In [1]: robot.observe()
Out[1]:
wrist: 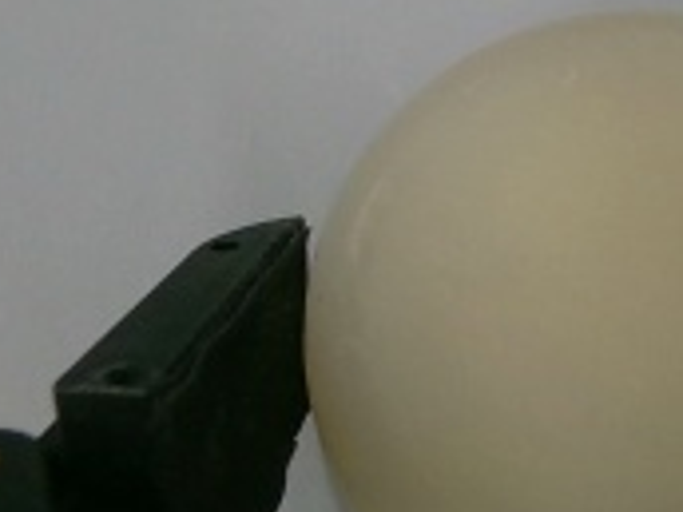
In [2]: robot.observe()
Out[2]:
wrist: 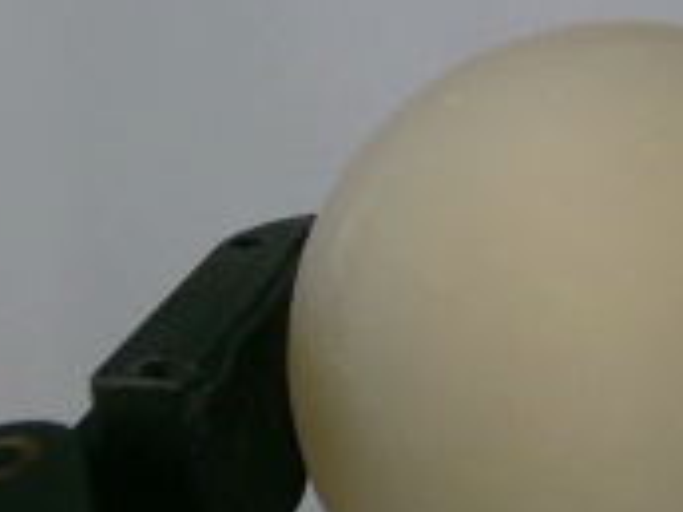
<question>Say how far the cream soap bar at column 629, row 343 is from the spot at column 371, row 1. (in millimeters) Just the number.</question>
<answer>142</answer>
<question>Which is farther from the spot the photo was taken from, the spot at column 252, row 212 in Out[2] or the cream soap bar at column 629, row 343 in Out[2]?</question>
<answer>spot at column 252, row 212 in Out[2]</answer>
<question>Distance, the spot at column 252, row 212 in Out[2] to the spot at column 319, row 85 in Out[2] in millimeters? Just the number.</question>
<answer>31</answer>
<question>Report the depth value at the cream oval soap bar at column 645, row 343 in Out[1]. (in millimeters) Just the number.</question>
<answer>63</answer>
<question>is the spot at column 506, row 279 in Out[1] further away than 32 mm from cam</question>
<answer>Yes.</answer>
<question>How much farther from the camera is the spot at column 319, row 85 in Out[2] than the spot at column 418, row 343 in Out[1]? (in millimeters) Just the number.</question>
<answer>114</answer>
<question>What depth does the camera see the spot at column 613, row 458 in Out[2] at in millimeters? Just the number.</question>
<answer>62</answer>
